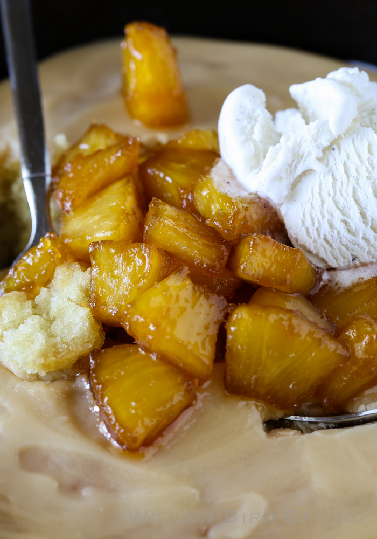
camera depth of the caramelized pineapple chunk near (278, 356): 18 cm
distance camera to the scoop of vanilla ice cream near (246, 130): 20 cm
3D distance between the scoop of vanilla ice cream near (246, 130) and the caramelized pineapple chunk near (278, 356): 6 cm
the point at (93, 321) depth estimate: 19 cm
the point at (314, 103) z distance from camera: 20 cm
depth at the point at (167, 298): 18 cm
